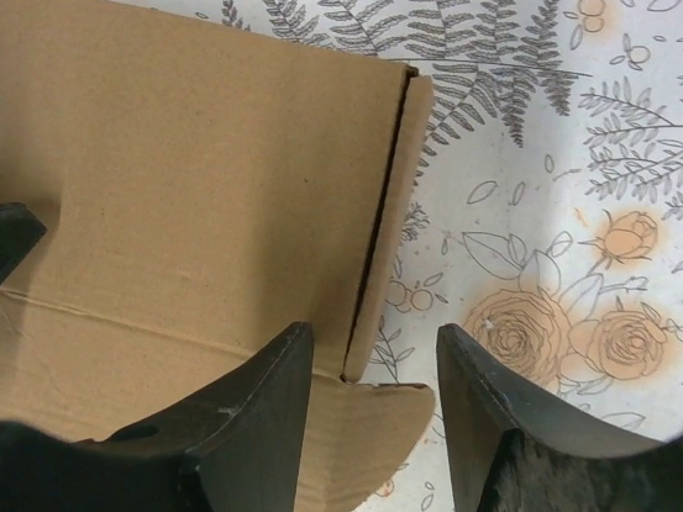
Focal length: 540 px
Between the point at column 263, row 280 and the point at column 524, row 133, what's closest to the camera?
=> point at column 263, row 280
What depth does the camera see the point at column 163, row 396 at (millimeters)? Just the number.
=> 166
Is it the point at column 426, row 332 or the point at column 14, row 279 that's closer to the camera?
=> point at column 14, row 279
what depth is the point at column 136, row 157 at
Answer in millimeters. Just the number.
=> 163
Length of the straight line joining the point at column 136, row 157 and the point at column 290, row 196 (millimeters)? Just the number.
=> 49
